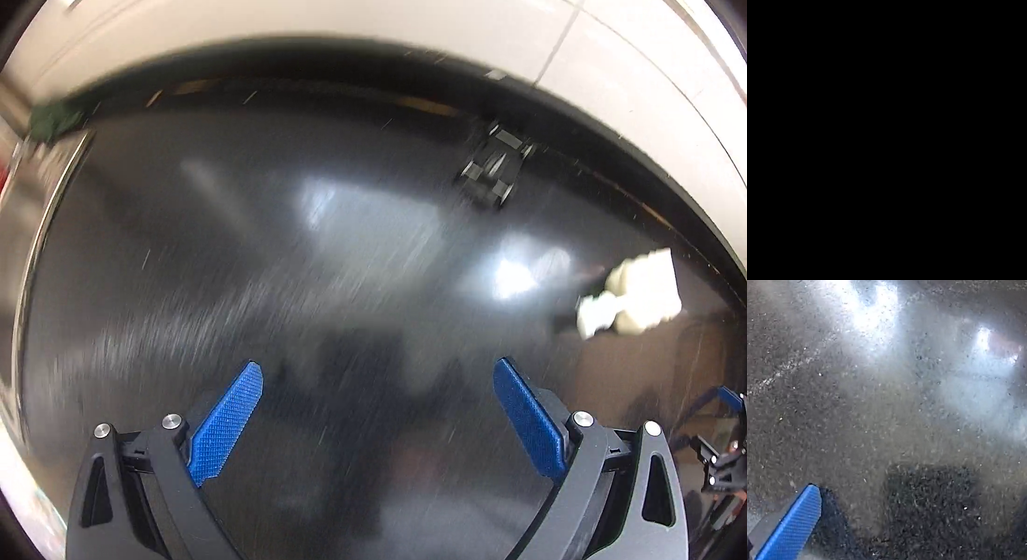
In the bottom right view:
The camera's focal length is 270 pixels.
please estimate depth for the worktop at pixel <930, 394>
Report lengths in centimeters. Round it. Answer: About 13 cm.
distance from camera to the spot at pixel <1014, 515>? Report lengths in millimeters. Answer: Approximately 111 mm.
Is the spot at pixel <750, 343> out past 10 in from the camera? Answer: Nope
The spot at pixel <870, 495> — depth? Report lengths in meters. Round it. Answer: The depth is 0.13 m.
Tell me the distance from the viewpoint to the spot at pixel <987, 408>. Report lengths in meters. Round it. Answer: About 0.13 m.
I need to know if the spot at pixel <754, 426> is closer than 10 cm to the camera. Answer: Nope
